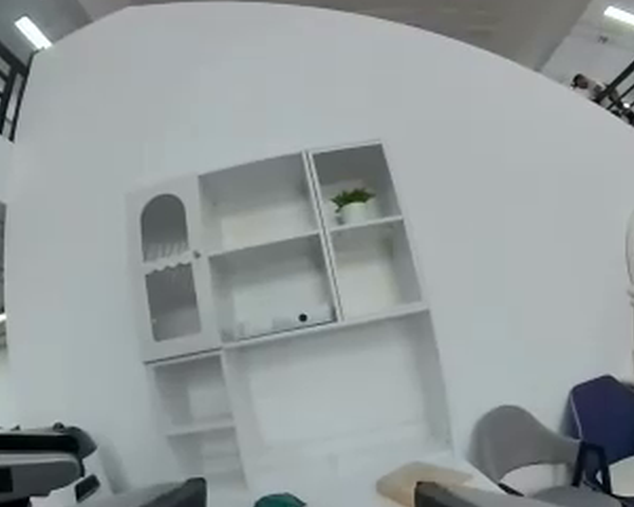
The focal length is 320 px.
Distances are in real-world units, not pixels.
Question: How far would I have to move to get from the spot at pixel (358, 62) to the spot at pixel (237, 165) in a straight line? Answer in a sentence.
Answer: The Euclidean distance from the spot at pixel (358, 62) to the spot at pixel (237, 165) measures 3.4 ft.

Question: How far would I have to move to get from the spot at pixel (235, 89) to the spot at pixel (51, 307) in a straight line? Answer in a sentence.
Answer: The Euclidean distance from the spot at pixel (235, 89) to the spot at pixel (51, 307) measures 4.8 ft.

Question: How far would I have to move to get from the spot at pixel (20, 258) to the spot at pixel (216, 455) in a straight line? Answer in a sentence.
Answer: The Euclidean distance from the spot at pixel (20, 258) to the spot at pixel (216, 455) measures 5.1 ft.

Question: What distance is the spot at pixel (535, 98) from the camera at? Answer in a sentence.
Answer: From where the picture was taken, the spot at pixel (535, 98) is about 5.6 ft away.

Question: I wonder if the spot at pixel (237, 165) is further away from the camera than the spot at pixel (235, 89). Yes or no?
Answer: no

